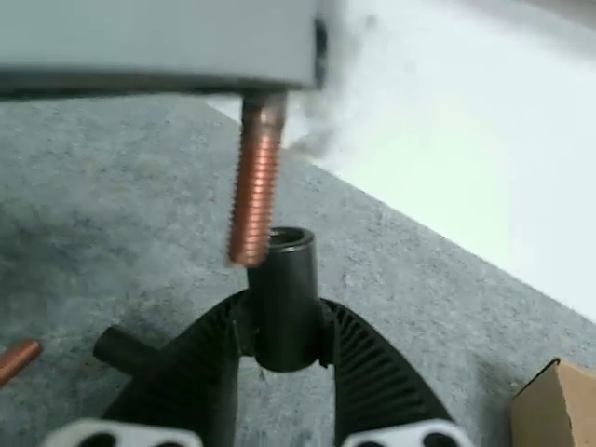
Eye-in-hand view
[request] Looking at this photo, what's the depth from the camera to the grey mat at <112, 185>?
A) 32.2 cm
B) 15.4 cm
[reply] A)
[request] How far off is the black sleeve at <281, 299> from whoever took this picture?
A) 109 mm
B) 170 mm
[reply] A)
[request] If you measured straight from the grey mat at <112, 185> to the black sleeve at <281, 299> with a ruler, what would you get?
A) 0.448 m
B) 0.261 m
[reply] B)
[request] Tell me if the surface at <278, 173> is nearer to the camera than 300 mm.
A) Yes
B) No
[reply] B)
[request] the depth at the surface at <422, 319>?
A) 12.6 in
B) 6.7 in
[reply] A)
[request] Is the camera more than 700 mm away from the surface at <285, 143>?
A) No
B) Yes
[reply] A)
